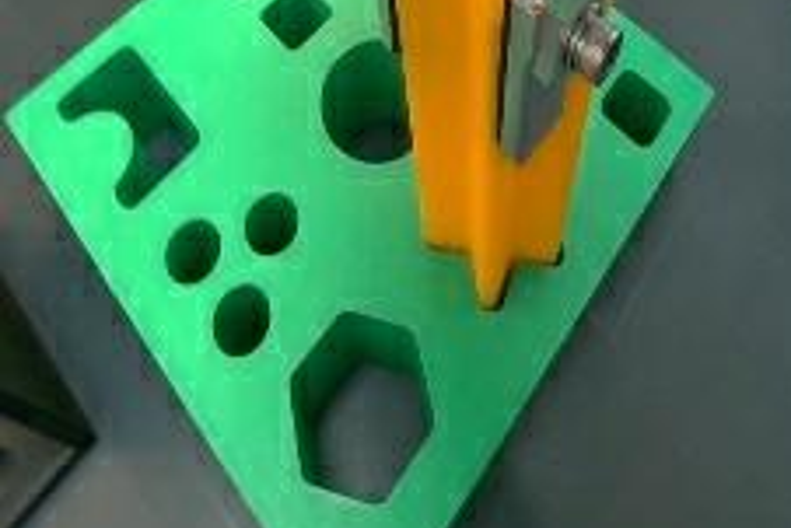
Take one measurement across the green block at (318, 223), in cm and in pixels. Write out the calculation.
Actual span ≈ 24.0 cm
Edges: (68, 67), (546, 365)
Apparent span = √((546 − 68)² + (365 − 67)²) = 563 px
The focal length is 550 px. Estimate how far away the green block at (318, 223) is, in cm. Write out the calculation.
Depth = focal length × actual span ÷ apparent span = 550 × 24.0 ÷ 563 = 23.4 cm
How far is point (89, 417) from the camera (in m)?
0.24
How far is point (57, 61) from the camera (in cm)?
31.9
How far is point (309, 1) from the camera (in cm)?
28.7
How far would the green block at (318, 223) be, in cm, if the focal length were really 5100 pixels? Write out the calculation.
Depth = focal length × actual span ÷ apparent span = 5100 × 24.0 ÷ 563 = 217.4 cm
